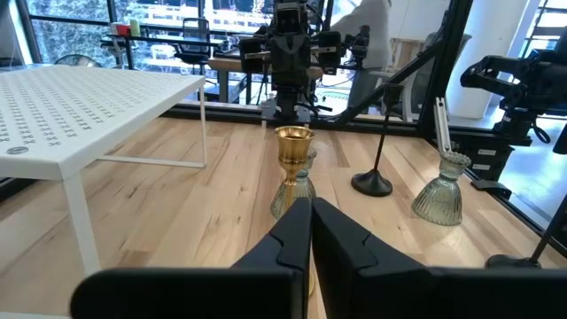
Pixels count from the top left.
Measured from the camera, point x=97, y=236 sits behind point x=347, y=245 by eleven inches.
distance from point x=306, y=90 to point x=493, y=41 is roughly one hundred sixty-three inches
The segment joining point x=97, y=236 and point x=102, y=75 has a length of nine inches.
From the lens, point x=493, y=41 is about one hundred forty-four inches away.
Seen from the camera, point x=155, y=22 lies at a depth of one hundred sixty inches.
Measured from the camera, point x=306, y=90 is twenty-nine inches away.
Of point x=102, y=75 and point x=78, y=138, the shallower in depth is point x=78, y=138.
